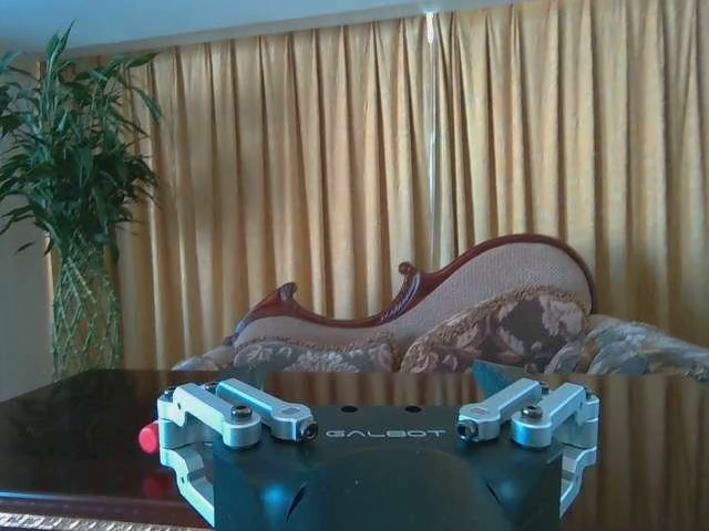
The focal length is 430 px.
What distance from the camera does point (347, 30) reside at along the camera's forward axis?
8.260ft

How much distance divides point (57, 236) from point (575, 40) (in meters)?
2.873

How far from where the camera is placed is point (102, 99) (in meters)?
2.128

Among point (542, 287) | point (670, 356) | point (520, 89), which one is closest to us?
point (670, 356)

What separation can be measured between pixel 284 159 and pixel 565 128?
1612mm

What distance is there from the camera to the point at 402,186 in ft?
8.161

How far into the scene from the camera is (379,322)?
6.604 feet

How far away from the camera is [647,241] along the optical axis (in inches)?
92.24

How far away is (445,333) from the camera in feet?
5.660

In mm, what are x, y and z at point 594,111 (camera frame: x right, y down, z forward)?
(1335, -861, 2354)

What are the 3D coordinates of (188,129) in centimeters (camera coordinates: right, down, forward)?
(-100.7, -86.7, 270.0)

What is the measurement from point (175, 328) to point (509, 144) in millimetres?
2307

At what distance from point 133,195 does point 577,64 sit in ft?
8.270

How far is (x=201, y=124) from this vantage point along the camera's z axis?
105.82 inches

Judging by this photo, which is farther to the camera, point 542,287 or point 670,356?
point 542,287

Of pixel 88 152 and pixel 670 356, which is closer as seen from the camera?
pixel 670 356

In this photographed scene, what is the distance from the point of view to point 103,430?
62.1cm

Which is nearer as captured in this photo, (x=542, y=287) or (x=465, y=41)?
(x=542, y=287)

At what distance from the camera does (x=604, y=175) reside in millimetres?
2360

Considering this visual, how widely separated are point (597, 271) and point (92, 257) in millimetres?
2645

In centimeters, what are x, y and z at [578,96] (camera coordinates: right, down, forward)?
(125.5, -94.4, 236.5)

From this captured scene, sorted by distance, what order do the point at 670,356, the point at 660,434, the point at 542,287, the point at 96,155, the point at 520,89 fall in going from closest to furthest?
the point at 660,434 → the point at 670,356 → the point at 542,287 → the point at 96,155 → the point at 520,89

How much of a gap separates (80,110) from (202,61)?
0.847 metres
